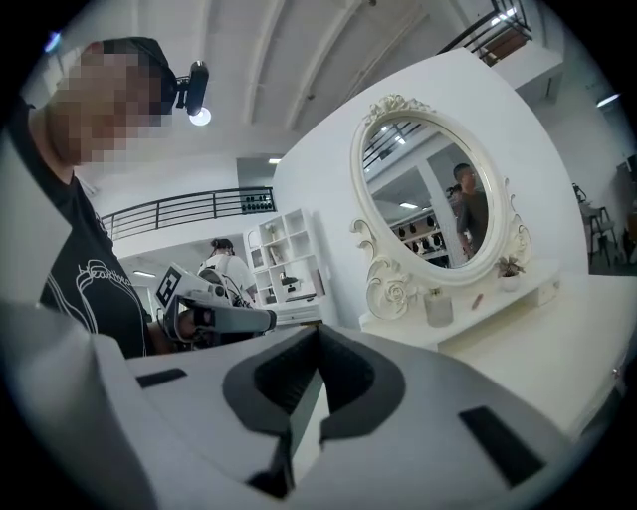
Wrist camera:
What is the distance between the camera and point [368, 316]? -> 41cm
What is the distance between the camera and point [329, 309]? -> 172cm
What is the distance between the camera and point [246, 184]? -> 376cm
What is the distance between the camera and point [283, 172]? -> 299cm
